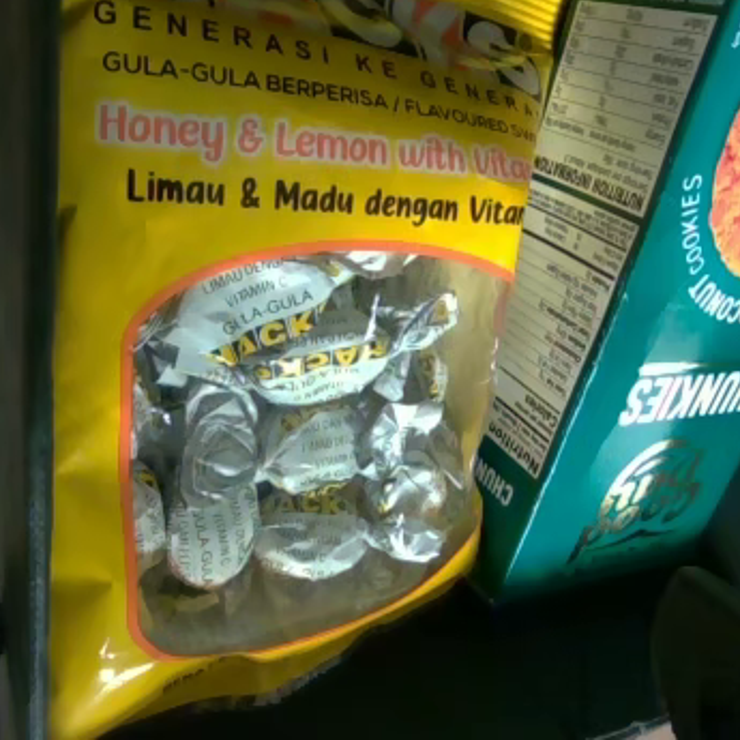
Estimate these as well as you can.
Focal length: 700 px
Query: What distance is the yellow packet from the robot's fingertips?
(A) 2.8 inches
(B) 1.4 inches
(C) 0.7 inches
Result: (A) 2.8 inches
